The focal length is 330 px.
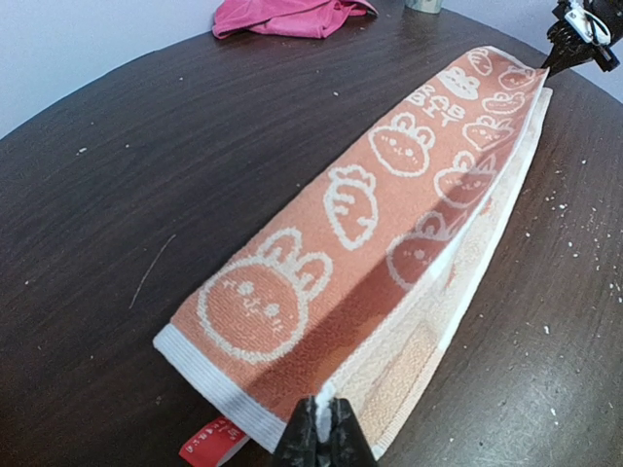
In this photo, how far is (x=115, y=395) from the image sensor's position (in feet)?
0.442

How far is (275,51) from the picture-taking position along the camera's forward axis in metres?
0.357

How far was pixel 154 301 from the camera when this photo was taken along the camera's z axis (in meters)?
0.167

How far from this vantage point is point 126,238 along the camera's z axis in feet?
0.625

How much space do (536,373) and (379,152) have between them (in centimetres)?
17.9

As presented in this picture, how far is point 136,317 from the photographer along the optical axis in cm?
16.1

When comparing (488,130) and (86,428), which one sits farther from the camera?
(488,130)

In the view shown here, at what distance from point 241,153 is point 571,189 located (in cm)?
29.1

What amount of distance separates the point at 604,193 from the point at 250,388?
1.147 ft

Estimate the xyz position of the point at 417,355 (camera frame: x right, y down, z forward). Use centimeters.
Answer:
(4.9, 5.6, 15.3)

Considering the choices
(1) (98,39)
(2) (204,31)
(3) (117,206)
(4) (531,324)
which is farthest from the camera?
(2) (204,31)

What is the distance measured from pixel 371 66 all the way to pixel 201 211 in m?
0.262

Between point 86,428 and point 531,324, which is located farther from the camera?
point 531,324

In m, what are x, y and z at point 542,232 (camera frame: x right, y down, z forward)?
(0.166, -0.008, 0.205)

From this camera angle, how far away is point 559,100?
1.127ft

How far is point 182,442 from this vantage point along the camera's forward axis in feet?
0.412

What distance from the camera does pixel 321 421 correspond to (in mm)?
80
